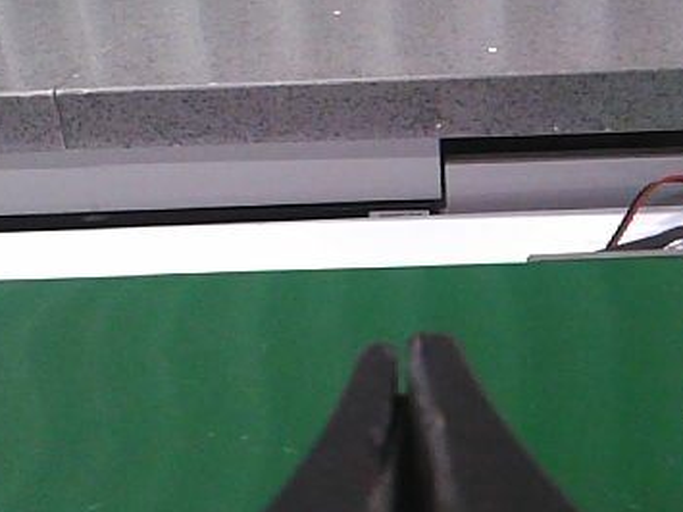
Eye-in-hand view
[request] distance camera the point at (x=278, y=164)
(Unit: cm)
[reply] Roughly 59.3 centimeters
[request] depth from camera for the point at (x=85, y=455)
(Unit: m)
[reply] Roughly 0.317 meters
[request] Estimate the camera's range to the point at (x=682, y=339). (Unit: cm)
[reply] Roughly 33.8 centimeters
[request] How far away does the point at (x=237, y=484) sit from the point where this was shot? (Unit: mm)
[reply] Roughly 298 millimeters
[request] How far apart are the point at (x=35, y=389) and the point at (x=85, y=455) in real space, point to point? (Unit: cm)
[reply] Roughly 4.5 centimeters
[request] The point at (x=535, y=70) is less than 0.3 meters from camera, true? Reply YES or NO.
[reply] NO
